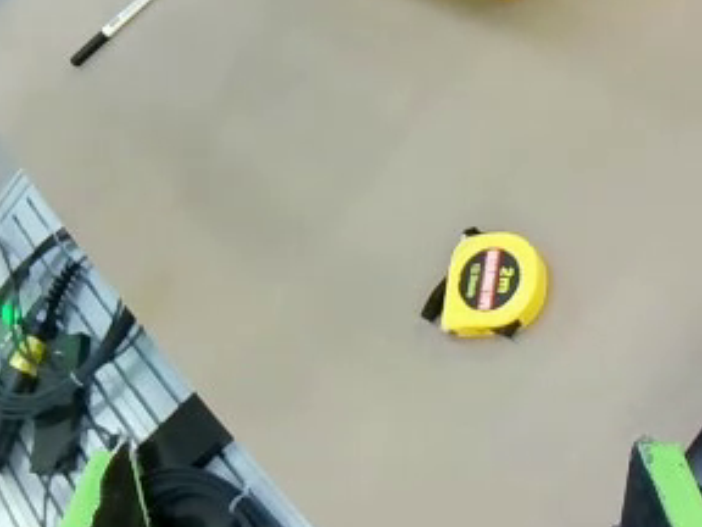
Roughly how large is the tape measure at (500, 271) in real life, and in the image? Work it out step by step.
Actual size ≈ 6.3 cm
Edge pixels: (468, 334), (519, 237)
Size in pixels = √((519 - 468)² + (334 - 237)²) = 110 px
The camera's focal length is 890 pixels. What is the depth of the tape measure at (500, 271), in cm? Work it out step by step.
Depth = focal length · actual size / size in pixels = 890 · 6.3 / 110 = 51.0 cm
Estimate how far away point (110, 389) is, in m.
0.861
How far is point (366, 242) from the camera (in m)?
0.590
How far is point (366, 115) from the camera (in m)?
0.643
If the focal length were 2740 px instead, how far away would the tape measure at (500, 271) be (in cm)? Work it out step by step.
Depth = focal length · actual size / size in pixels = 2740 · 6.3 / 110 = 156.9 cm
